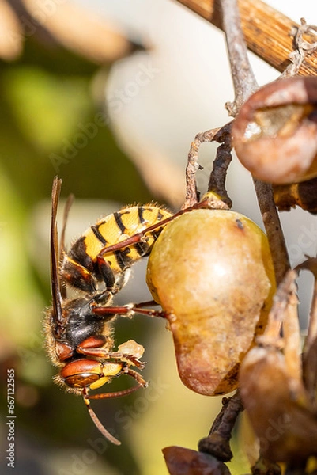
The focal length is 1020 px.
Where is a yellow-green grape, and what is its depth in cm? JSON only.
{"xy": [212, 294], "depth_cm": 9.7}
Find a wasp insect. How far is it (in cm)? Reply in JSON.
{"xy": [94, 298], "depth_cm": 13.0}
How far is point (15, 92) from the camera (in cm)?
13.7
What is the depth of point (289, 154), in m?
0.09
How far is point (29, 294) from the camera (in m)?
0.14
